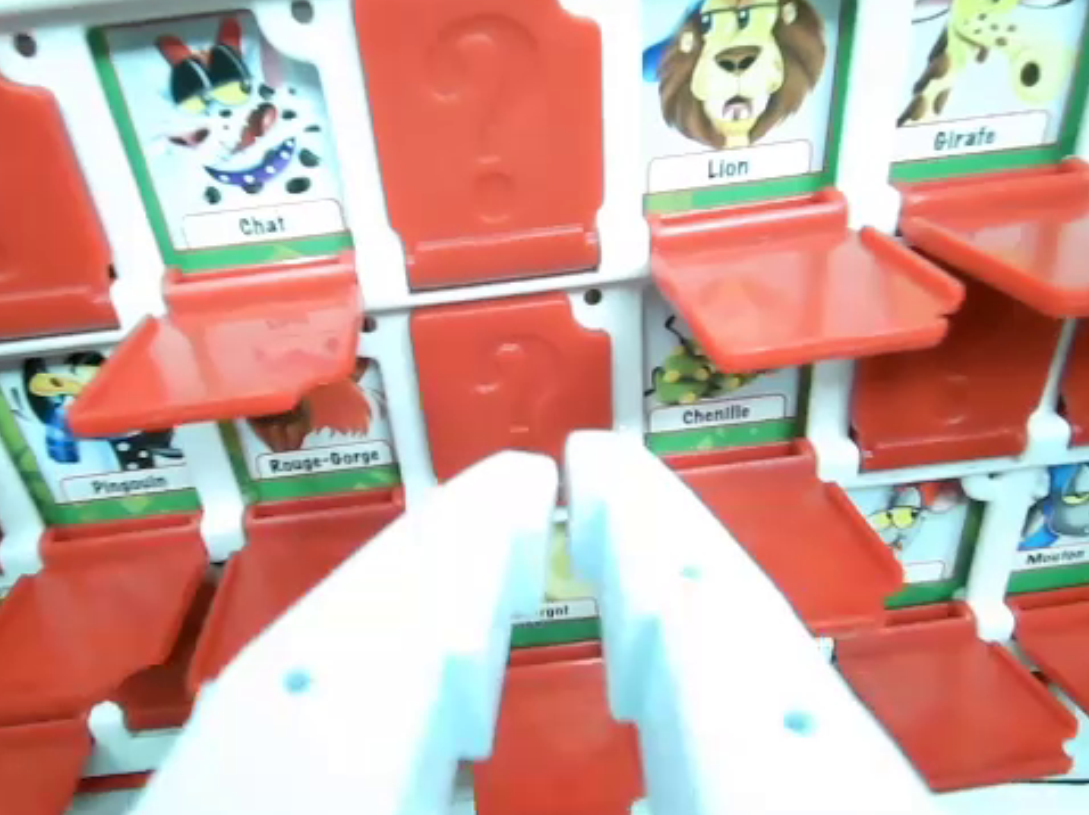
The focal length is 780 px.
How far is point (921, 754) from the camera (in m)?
0.12
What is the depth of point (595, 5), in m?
0.09
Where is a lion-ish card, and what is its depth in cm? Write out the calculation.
Position in the image: (743, 28)
Opposite edges: (644, 75), (844, 79)
Apparent size = sqrt((844 - 644)^2 + (79 - 75)^2) = 200 px
Actual size ≈ 2.5 cm
Depth = focal length * actual size / apparent size = 780 * 2.5 / 200 = 9.8 cm
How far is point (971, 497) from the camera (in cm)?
13.8
